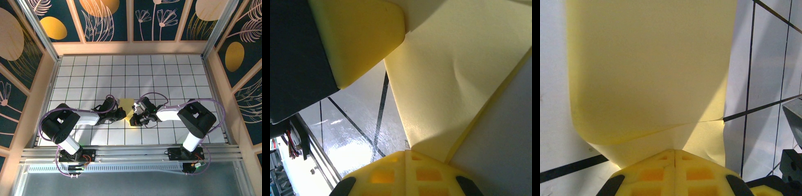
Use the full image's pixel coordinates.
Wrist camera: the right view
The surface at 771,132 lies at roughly 207 millimetres from the camera.
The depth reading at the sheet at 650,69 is 78 millimetres.
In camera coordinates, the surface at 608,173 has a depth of 71 millimetres.
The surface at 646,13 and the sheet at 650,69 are 26 millimetres apart.
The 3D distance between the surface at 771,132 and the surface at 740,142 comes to 85 millimetres.
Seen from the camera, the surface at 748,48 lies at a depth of 140 millimetres.
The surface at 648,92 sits 80 millimetres from the camera.
